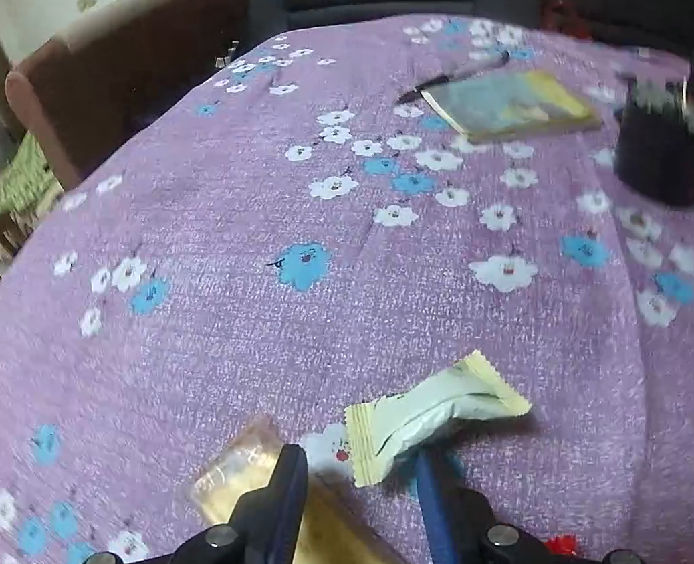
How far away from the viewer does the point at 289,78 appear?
0.362 metres

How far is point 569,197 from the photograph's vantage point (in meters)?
0.191

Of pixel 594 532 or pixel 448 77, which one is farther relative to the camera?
pixel 448 77

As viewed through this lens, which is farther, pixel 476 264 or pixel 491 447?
pixel 476 264

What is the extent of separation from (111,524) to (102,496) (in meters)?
0.014

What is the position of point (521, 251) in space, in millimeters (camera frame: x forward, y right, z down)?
(169, 76, -15)

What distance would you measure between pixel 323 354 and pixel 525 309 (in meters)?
0.080

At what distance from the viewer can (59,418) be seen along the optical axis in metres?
0.162

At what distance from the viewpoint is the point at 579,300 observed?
0.478ft

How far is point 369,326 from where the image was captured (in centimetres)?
16.0

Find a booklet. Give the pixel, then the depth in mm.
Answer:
[513,103], 253 mm

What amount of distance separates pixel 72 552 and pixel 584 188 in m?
0.306

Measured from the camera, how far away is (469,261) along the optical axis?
17.1 cm

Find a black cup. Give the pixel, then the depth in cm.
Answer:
[667, 150], 15.7 cm

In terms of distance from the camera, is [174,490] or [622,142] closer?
[174,490]

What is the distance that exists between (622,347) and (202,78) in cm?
138.6

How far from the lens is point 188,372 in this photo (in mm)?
164

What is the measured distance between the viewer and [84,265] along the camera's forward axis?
0.756ft

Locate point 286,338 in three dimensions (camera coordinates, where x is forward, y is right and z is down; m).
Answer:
(0.165, -0.025, 0.022)

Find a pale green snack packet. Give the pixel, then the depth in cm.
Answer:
(436, 415), 11.5 cm
